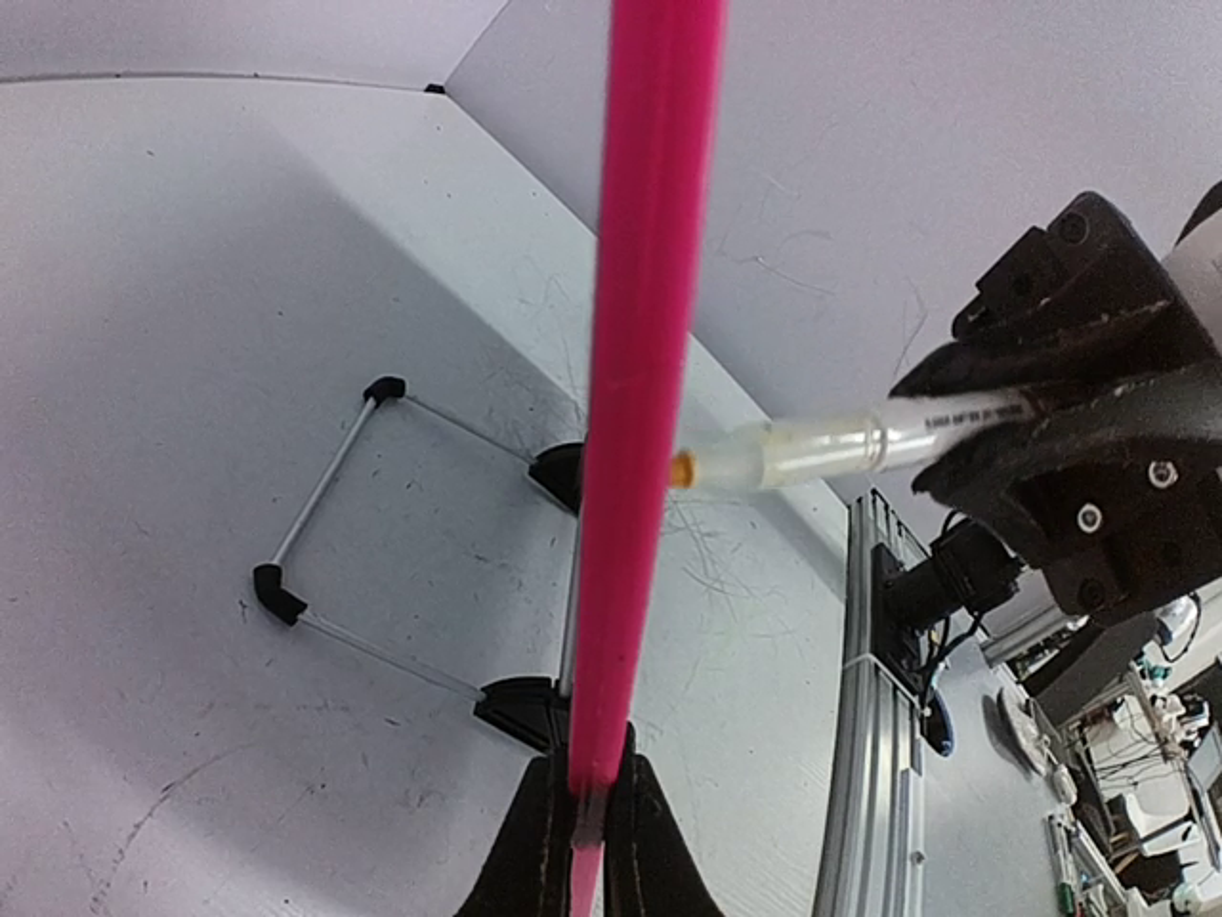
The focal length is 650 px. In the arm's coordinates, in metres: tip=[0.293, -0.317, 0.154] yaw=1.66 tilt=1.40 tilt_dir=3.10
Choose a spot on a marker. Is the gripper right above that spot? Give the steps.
Marker: at (905, 430)
Going straight down, the gripper lands at: (310, 887)
Error right in the image ≈ 0.002 m
Error up in the image ≈ 0.024 m
Image right, in the arm's axes = (cos(yaw), sin(yaw)) = (cos(1.66), sin(1.66)) = (-0.089, 0.996)
Image up, in the arm's axes = (-sin(yaw), cos(yaw)) = (-0.996, -0.089)
Move = error right × image right + error up × image up = 0.002 × (-0.089, 0.996) + 0.024 × (-0.996, -0.089) = (-0.024, 0.000) m
New position = tip + move = (0.293, -0.317) + (-0.024, 0.000) = (0.269, -0.317) m
Length of the move = √((-0.024)² + 0.000²) = 0.024 m
Lined up (within 0.02 m)? 0.024 ≥ 0.02, so no
